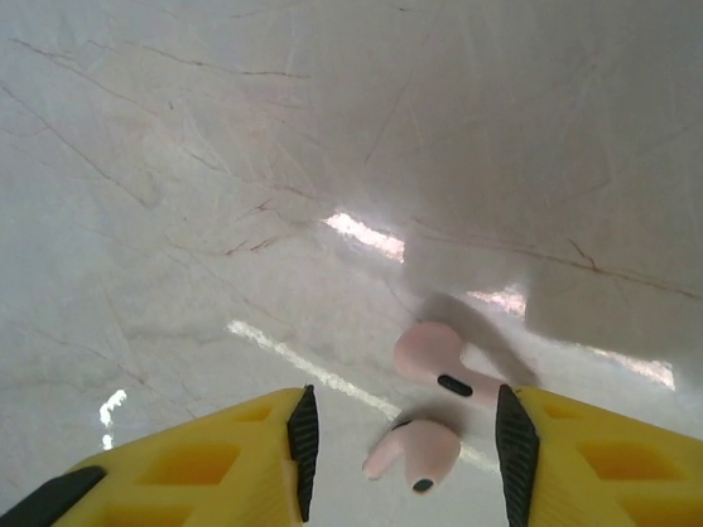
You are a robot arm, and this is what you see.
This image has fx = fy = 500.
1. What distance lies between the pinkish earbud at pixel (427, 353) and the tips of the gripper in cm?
1.6
